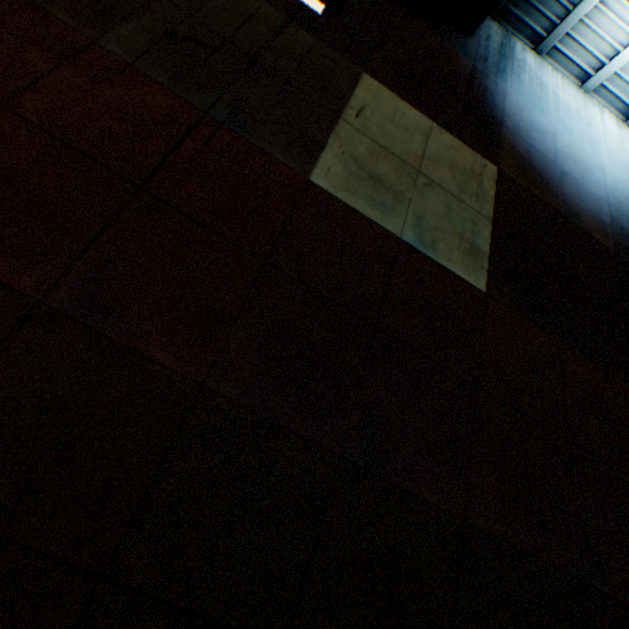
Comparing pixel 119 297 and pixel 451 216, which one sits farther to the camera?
pixel 451 216

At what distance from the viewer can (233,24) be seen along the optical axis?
5.65 metres

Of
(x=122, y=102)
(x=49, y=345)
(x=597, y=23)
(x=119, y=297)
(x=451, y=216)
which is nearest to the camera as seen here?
(x=49, y=345)

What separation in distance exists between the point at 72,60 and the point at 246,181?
7.64ft

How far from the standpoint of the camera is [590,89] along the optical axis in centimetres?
1111

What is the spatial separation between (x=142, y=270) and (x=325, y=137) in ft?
11.0

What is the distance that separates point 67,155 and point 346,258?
3207mm

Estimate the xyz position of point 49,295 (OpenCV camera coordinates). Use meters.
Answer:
(-2.25, -0.18, 3.29)

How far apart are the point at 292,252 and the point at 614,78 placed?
12.2m

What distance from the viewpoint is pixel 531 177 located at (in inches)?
310

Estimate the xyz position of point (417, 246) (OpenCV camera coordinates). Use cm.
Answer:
(143, -99, 562)

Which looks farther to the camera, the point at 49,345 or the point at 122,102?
the point at 122,102

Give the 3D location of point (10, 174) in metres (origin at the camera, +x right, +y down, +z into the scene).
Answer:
(-2.80, -1.30, 3.47)

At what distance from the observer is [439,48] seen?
328 inches

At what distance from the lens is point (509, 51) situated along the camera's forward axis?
998cm

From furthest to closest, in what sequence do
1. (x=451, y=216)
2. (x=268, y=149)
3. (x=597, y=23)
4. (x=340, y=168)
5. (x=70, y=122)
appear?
(x=597, y=23) → (x=451, y=216) → (x=340, y=168) → (x=268, y=149) → (x=70, y=122)

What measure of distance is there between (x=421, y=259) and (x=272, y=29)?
14.3 ft

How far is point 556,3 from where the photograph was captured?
32.9ft

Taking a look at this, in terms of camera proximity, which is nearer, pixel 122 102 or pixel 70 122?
pixel 70 122

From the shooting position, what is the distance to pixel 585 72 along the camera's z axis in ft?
36.1

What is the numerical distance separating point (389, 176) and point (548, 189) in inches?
160

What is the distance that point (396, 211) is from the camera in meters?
5.70

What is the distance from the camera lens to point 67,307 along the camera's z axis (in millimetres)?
3319
